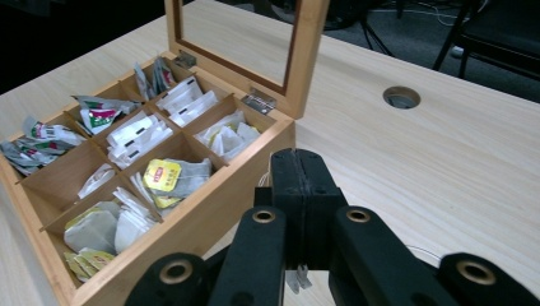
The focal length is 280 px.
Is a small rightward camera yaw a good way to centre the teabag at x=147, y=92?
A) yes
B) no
B)
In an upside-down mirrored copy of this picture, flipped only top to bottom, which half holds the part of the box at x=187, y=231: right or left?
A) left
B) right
A)
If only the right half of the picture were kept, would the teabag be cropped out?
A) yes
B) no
A)
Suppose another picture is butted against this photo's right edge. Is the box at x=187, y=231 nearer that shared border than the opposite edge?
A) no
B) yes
A)
